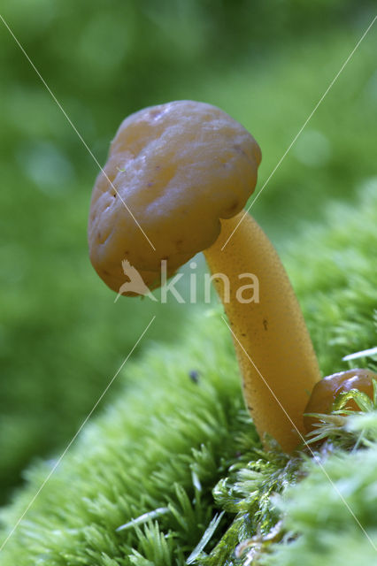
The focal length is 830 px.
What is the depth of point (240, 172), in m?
0.080
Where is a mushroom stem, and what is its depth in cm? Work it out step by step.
Location: (265, 331)
Endpoints: (236, 216), (295, 446)
Apparent size = √((295 - 236)² + (446 - 216)²) = 237 px
True size ≈ 2.6 cm
Distance from the camera = focal length · true size / apparent size = 830 · 2.6 / 237 = 9.1 cm
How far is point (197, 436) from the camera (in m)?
0.099
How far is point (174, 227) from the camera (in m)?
0.078
